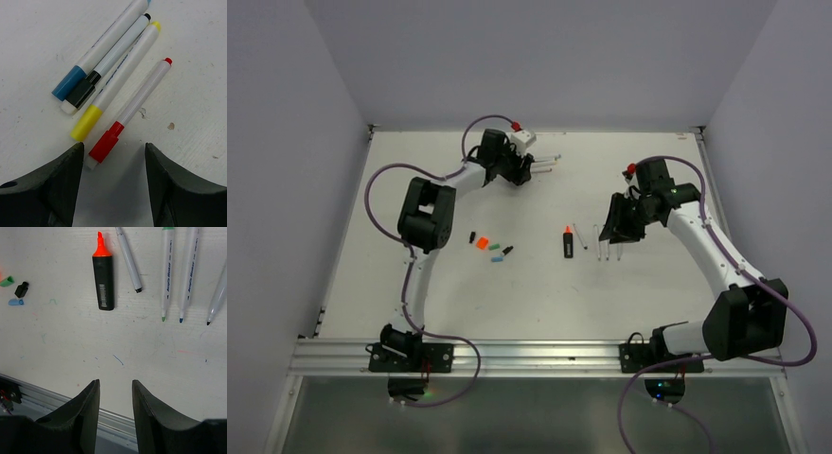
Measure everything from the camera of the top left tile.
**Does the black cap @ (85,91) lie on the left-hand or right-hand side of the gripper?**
left

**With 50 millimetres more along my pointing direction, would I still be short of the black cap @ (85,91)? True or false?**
false

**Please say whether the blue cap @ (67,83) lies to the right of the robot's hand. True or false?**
false

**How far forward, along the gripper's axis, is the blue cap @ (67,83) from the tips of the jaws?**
3.6 centimetres

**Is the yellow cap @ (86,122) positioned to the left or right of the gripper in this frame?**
left

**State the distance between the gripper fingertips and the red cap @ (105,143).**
1.0 centimetres

